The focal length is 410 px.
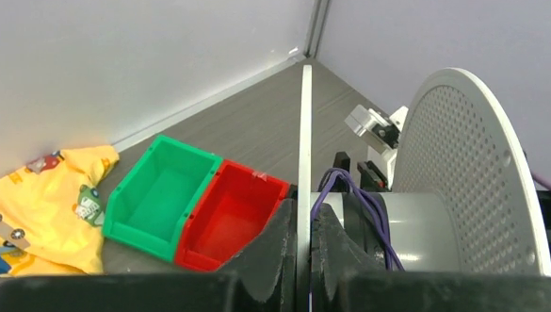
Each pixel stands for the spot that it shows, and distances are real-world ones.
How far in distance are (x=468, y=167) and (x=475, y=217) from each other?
0.063 feet

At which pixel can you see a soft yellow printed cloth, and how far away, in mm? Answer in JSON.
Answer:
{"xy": [33, 206], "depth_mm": 672}

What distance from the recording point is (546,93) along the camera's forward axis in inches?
26.66

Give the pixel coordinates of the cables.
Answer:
[373, 207]

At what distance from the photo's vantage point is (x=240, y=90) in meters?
0.94

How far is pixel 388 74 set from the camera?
0.92m

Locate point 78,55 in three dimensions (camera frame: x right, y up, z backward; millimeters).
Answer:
(-296, 152, -641)

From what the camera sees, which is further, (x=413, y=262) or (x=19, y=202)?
(x=19, y=202)

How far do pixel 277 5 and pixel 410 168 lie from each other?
749 mm

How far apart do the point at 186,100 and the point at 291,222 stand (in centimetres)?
80.0

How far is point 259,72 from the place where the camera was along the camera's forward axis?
38.99 inches

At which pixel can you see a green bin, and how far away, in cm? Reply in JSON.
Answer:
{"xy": [157, 197], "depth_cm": 72.7}

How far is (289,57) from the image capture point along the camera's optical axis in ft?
3.43

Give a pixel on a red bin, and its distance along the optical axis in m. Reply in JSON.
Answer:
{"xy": [231, 216], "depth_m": 0.722}

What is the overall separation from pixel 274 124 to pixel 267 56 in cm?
19.8

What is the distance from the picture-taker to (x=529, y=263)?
10.6 cm

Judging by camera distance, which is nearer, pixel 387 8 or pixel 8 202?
pixel 8 202

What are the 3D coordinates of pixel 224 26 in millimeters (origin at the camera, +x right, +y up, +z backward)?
(-98, 254, -815)

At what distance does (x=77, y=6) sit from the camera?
1.938 feet

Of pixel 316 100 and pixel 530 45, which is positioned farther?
pixel 316 100

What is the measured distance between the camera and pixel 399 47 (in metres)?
0.86
